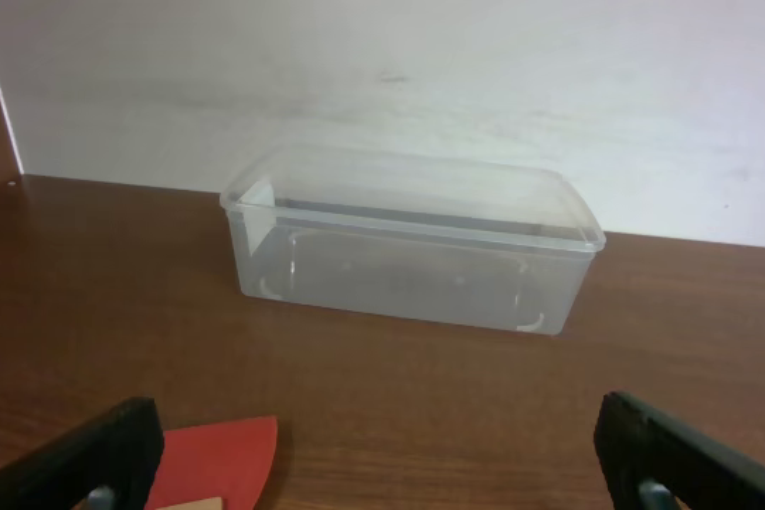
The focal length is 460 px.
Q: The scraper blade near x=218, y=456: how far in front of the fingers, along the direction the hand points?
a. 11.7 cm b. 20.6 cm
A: a
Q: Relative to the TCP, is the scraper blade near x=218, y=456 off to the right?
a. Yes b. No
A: b
